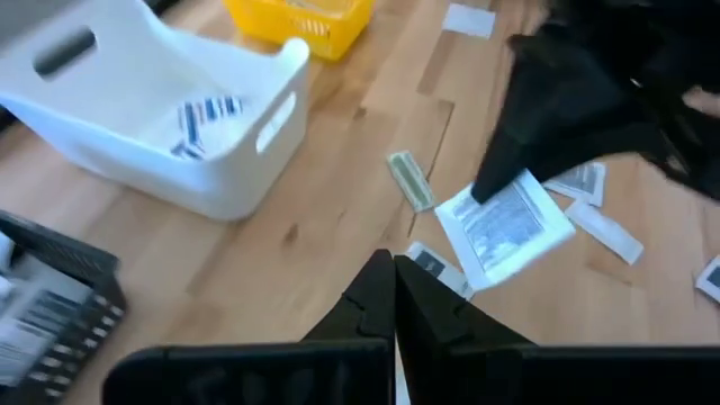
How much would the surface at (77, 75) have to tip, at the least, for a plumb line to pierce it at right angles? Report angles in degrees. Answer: 80 degrees
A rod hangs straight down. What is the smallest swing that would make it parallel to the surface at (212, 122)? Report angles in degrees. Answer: 88 degrees
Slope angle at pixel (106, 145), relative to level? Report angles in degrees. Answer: 85 degrees
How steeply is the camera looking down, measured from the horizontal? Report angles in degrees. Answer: 56 degrees
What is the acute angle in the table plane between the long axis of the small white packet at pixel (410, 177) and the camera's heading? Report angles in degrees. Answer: 27 degrees
